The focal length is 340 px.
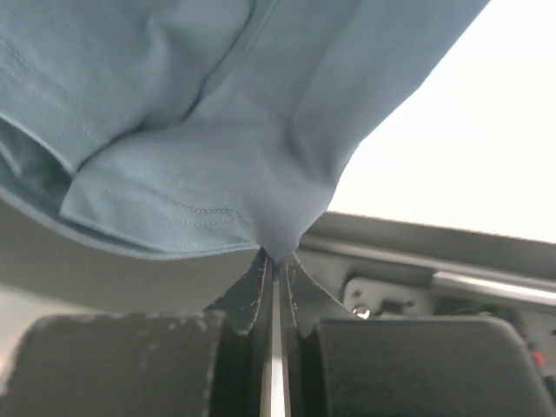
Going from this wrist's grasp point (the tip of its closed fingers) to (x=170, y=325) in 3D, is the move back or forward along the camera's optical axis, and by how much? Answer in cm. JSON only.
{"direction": "back", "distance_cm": 11.6}

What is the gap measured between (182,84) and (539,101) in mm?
207

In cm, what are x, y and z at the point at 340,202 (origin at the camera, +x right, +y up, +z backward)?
(4.4, 0.6, -24.8)

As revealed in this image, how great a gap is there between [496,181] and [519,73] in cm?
6.4

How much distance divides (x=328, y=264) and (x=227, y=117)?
138 millimetres

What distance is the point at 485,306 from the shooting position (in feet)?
0.82

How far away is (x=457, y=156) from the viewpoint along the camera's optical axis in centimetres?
21.6

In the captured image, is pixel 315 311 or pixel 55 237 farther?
pixel 55 237

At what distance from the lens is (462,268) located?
0.25 metres

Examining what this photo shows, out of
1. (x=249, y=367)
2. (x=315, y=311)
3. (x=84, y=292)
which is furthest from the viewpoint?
(x=84, y=292)

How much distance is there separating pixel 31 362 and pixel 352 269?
0.831 ft

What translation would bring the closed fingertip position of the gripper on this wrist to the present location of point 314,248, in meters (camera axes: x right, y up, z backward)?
(0.029, -0.013, -0.122)

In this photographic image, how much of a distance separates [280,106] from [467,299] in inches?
7.74

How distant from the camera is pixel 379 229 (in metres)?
0.25

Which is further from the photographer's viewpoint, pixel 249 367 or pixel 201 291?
pixel 201 291

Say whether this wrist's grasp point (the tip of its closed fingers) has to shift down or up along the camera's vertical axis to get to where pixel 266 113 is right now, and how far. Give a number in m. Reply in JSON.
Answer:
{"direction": "up", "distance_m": 0.077}

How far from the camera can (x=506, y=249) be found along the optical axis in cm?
23.7

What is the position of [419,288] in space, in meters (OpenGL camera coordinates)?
(0.108, -0.060, -0.261)

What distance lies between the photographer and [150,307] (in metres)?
0.34

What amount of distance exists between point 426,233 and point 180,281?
21.8 cm

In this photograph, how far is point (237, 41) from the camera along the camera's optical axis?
190 mm

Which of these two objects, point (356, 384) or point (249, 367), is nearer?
point (356, 384)

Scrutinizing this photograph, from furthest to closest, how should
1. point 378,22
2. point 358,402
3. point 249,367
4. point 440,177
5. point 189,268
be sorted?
point 189,268, point 440,177, point 378,22, point 249,367, point 358,402

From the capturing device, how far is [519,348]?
0.106 ft

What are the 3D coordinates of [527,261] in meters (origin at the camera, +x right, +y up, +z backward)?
(0.175, -0.036, -0.238)

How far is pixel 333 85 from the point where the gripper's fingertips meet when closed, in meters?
0.11

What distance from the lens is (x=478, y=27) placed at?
186 millimetres
